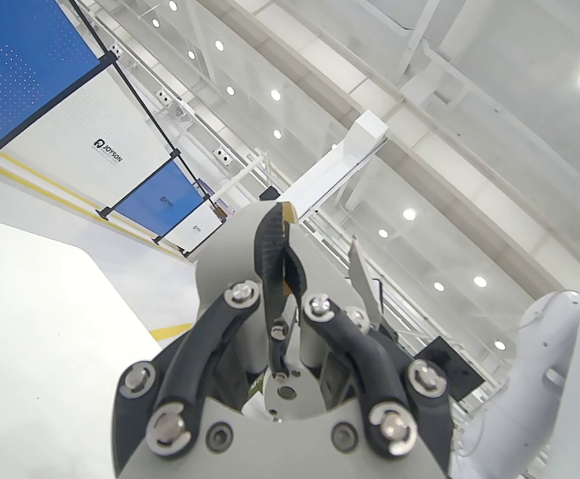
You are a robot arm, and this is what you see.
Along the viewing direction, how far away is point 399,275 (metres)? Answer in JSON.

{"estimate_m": 7.21}

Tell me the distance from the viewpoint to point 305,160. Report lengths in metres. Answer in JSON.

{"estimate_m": 7.24}

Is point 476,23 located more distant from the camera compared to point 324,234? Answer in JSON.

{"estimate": false}

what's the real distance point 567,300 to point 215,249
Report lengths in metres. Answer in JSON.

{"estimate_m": 0.57}

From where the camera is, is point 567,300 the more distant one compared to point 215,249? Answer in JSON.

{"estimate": true}

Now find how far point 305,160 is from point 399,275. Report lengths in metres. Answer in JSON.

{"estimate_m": 3.68}

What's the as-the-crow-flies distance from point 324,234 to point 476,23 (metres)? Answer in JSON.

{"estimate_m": 4.80}

